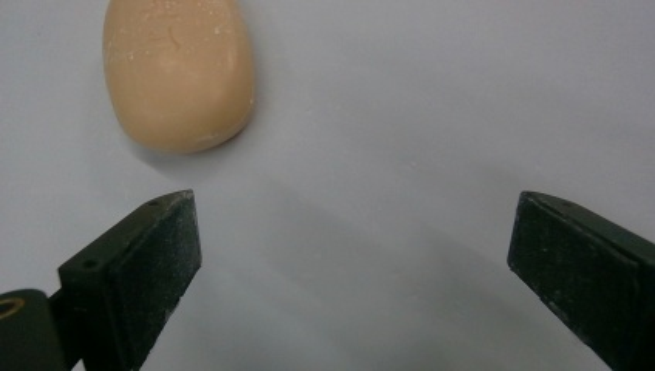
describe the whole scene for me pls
The view looks down on a plain, pale grey surface with soft shadows across it. One rounded tan item sits near the top left, cut off by the top edge and with some pale specks on it. The two dark gripper fingers come in from the lower left and lower right, with nothing between them.
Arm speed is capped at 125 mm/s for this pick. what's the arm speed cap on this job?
The arm speed is capped at 125 mm/s.
Judging by depth only, is the point at (x=311, y=288) nearer to the viewer than the point at (x=19, y=93)? (yes/no)
yes
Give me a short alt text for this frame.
A smooth, rounded tan object on a pale surface, with an open black gripper below it.
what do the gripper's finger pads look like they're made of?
Dark rubber or plastic, by the look
The point at (x=183, y=129) and the point at (x=294, y=88): which one is nearer to the camera?
point at (x=183, y=129)
